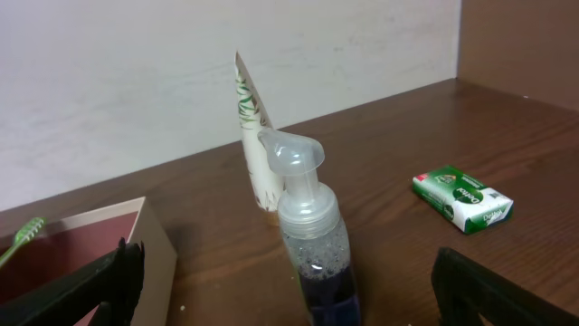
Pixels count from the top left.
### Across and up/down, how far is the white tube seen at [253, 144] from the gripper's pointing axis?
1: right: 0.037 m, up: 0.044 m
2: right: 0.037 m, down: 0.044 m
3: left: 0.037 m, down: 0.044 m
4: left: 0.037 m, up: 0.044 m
3

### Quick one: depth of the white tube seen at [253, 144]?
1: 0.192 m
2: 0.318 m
2

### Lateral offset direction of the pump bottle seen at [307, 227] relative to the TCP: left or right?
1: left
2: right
2

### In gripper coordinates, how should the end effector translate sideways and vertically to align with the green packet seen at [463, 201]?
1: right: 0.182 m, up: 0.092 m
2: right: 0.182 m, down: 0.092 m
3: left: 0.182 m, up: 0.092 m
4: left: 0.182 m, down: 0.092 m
2

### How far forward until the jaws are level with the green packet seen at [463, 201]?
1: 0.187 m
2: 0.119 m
1

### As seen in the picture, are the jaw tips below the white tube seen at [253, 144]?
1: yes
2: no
1

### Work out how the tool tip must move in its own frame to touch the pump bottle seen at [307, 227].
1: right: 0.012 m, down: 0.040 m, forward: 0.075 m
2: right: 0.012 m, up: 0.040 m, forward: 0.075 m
1

